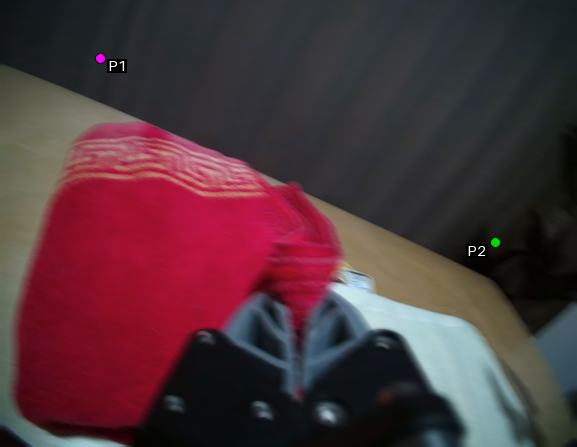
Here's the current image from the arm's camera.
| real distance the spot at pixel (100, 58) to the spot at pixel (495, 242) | 187.1 centimeters |
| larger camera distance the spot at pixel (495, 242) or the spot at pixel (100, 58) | the spot at pixel (495, 242) |
